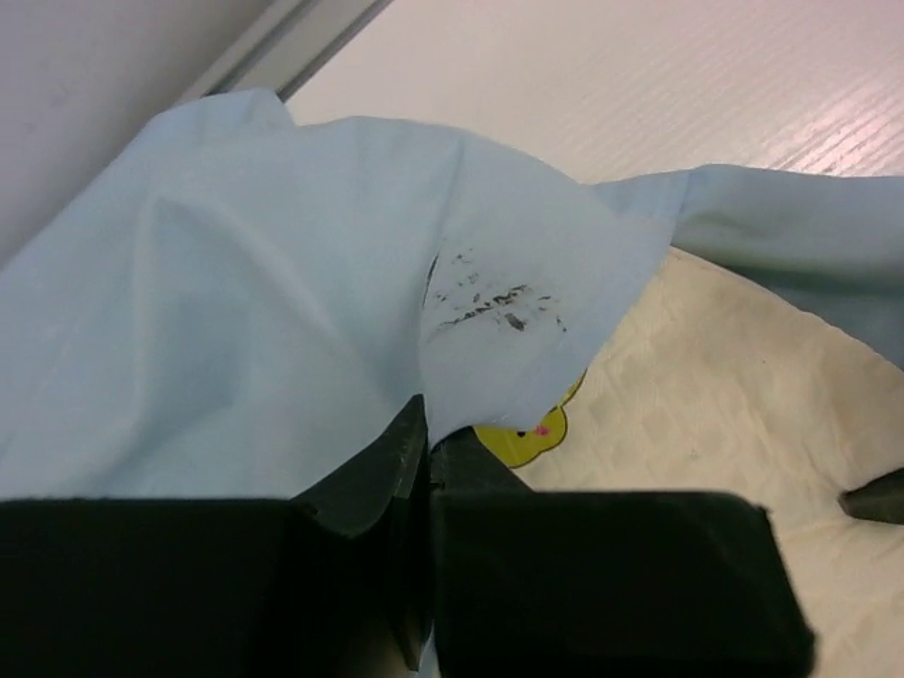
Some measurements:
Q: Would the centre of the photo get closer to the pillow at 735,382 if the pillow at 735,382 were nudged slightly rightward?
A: no
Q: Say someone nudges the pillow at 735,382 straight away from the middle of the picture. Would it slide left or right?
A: right
